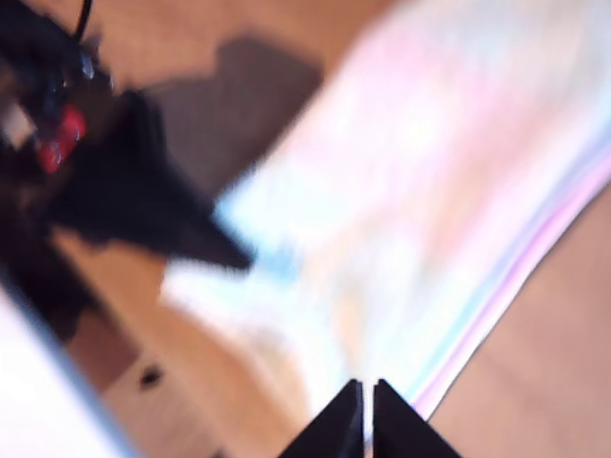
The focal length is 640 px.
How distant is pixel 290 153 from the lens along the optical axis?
317mm

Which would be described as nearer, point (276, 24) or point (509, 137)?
point (509, 137)

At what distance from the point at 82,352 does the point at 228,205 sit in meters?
0.095

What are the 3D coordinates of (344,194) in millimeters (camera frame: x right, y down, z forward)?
(18, -16, 295)

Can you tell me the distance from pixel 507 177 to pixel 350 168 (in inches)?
2.84

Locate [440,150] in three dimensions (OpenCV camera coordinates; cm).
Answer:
(6.1, -3.6, 28.9)

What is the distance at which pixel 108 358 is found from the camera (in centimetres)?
29.4

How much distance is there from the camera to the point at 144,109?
0.799 feet

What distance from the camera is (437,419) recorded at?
0.757ft

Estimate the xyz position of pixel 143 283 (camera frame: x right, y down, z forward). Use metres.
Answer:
(-0.076, 0.026, 0.307)

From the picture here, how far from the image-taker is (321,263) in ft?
0.919

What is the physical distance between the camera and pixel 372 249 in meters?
0.275

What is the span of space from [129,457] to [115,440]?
0.011m

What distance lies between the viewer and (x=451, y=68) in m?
0.312

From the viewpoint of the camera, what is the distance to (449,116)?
298 mm

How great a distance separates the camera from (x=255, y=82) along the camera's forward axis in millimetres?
350

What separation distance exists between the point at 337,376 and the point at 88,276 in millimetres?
140

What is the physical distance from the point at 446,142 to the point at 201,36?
0.169 meters

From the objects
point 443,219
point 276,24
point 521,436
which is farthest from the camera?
point 276,24

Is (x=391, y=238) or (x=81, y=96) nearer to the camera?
(x=81, y=96)

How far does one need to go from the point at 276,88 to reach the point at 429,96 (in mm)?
83

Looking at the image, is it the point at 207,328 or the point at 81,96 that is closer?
the point at 81,96

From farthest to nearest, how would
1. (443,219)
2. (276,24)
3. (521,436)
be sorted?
(276,24) > (443,219) > (521,436)
